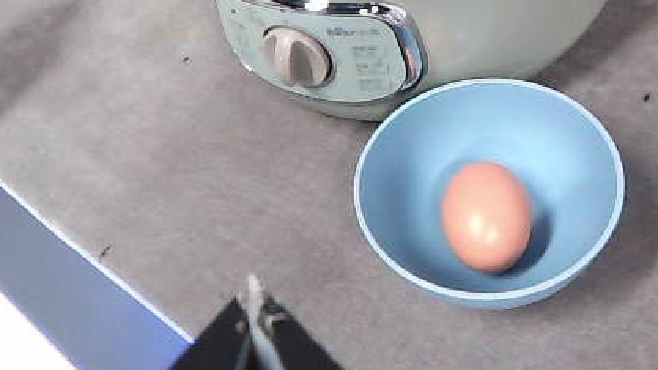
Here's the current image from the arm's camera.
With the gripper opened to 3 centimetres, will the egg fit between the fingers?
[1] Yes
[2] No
2
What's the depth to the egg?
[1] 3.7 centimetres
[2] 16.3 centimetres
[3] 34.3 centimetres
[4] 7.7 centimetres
3
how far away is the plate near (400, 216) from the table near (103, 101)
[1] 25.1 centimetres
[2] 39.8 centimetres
1
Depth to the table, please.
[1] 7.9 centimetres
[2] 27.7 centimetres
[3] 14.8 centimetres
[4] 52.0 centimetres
4
